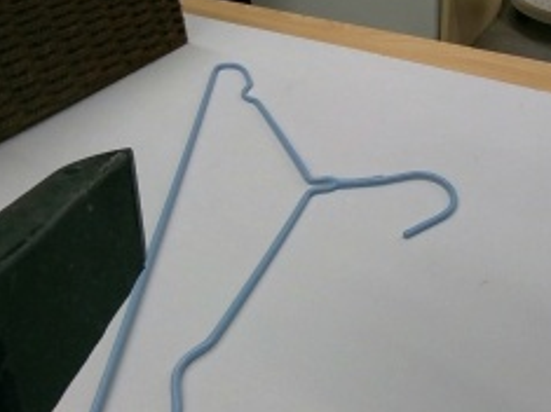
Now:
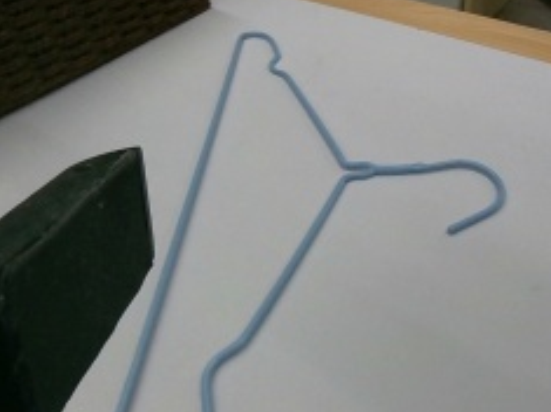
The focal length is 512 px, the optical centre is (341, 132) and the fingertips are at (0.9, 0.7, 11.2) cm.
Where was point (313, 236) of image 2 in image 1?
[279, 245]
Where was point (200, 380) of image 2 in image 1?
[170, 379]
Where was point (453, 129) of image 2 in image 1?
[412, 145]
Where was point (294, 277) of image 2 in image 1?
[260, 283]
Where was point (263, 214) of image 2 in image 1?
[233, 227]
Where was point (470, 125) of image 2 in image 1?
[427, 140]
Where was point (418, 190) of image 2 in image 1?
[377, 200]
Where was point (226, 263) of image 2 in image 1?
[197, 272]
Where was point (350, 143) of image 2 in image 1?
[316, 161]
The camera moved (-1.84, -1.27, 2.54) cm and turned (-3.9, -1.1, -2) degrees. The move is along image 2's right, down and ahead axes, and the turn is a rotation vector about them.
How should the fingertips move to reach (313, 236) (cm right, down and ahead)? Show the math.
In image 1: (279, 245)
Lens distortion: small
With the camera's turn undone = (279, 245) rotated by (3.9, 1.1, 2) degrees = (286, 207)
Parallax in y = 207 − 236 = -29 px
Pixels from centre = 207 − 132 = 75 px
Depth = (focal length × move down − pixels from centre × move ahead) ÷ parallax = (512 × (-1.27) − 75 × 2.54) ÷ (-29) = (-650.24 − 190.5) ÷ (-29) = -840.74 ÷ (-29) = 29.0 cm
Right of the camera = (x − centre x) × depth ÷ focal length = (313 − 341) × 29.0 ÷ 512 = -1.6 cm
Down from the camera = (y − centre y) × depth ÷ focal length = (236 − 132) × 29.0 ÷ 512 = 5.9 cm
Offset = (right, down, depth) − fingertips = (-1.6, 5.9, 29.0) − (0.9, 0.7, 11.2) = (-2.5, 5.2, 17.8) cm
Between the fingers? no
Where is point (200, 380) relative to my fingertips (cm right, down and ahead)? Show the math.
In image 1: (170, 379)
Lens distortion: small
With the camera's turn undone = (170, 379) rotated by (3.9, 1.1, 2) degrees = (178, 330)
Parallax in y = 330 − 380 = -50 px
Pixels from centre = 330 − 132 = 198 px
Depth = (focal length × move down − pixels from centre × move ahead) ÷ parallax = (512 × (-1.27) − 198 × 2.54) ÷ (-50) = (-650.24 − 502.92) ÷ (-50) = -1153.16 ÷ (-50) = 23.1 cm
Right of the camera ≈ -6.4 cm
Down from the camera ≈ 11.3 cm
Offset = (right, down, depth) − fingertips = (-6.4, 11.3, 23.1) − (0.9, 0.7, 11.2) = (-7.3, 10.6, 11.9) cm
Between the fingers? no
